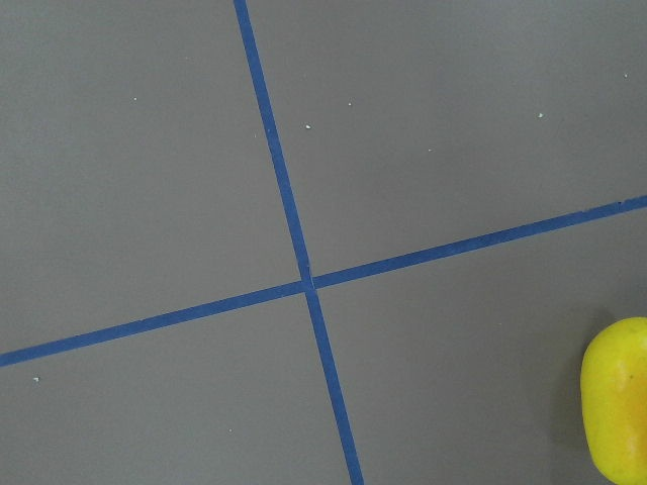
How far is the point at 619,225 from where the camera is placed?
15.10 inches

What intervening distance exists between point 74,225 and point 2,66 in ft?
0.484

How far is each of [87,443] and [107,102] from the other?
0.909ft

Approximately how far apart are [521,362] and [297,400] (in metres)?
0.183

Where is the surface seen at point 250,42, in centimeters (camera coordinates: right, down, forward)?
(-6.1, -16.7, 38.8)

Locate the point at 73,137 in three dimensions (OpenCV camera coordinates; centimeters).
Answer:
(-20.5, -8.8, 38.5)

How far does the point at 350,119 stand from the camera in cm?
38.6

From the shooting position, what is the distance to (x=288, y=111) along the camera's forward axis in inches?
15.21

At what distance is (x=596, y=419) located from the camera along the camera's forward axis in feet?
1.111

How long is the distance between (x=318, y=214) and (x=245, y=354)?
12.8 cm

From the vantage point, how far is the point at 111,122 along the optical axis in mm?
385

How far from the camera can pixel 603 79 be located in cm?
38.8

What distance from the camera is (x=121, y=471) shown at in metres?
0.375

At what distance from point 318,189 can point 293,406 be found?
17.7 centimetres

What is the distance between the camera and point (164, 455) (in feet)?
1.231

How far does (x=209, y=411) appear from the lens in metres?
0.377

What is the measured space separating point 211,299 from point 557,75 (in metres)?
0.340

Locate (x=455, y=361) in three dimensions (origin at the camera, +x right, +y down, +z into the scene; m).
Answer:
(0.107, 0.094, 0.379)
